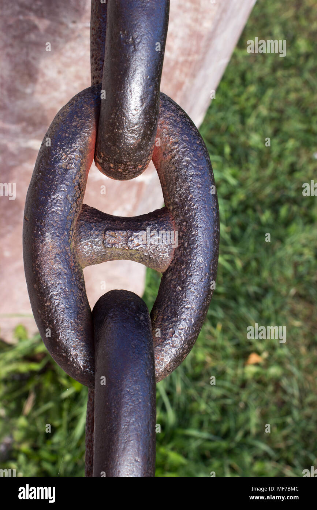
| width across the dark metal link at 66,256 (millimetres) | 189 |
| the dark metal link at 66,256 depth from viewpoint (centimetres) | 65.6 |
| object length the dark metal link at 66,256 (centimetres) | 29.0 |
